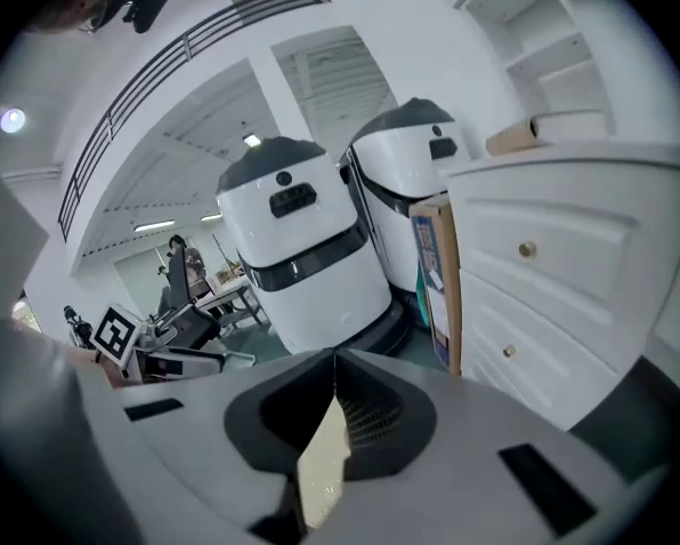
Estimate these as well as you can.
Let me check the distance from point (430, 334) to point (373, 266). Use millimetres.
Just about 498 millimetres.
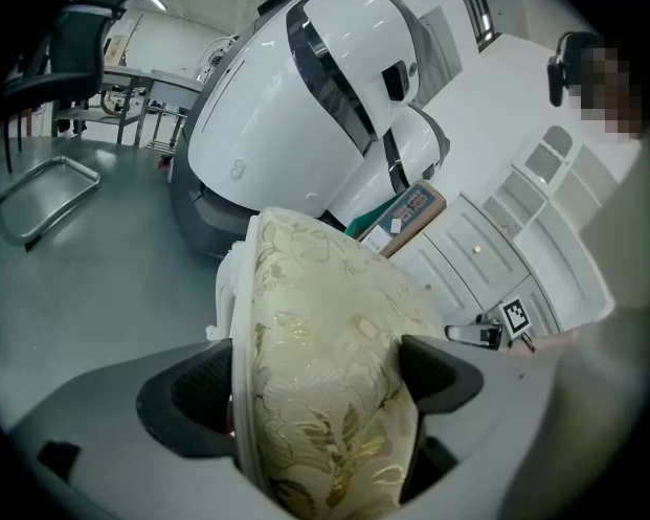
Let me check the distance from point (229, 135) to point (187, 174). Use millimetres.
Just about 212 millimetres.
